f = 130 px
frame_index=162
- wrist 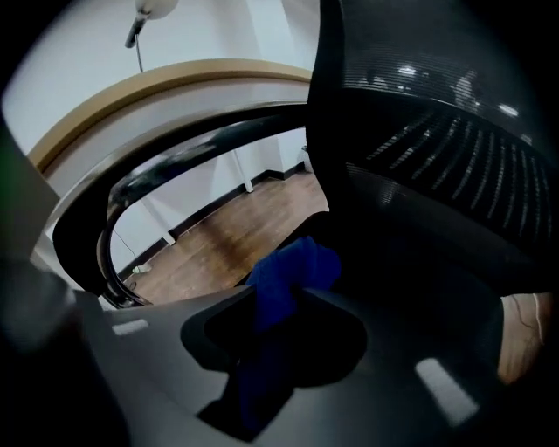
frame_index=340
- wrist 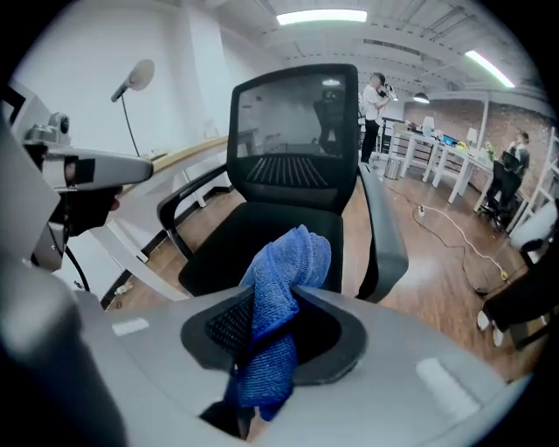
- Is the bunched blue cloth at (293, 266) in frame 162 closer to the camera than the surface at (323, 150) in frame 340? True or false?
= true
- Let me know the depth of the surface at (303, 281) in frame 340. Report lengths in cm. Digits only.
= 10.5
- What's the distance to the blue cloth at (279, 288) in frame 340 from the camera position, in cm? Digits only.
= 9.5
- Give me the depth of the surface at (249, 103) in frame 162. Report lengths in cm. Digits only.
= 10.5
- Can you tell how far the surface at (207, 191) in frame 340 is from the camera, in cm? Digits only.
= 163.4
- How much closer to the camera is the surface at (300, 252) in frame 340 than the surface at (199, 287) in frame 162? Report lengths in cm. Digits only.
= 54.0
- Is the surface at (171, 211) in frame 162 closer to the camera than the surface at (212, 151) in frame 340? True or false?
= false
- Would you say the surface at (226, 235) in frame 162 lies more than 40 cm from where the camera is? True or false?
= true
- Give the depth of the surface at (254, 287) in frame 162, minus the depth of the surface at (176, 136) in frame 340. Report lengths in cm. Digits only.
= -98.1
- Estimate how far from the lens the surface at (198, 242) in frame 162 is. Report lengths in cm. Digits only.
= 92.9
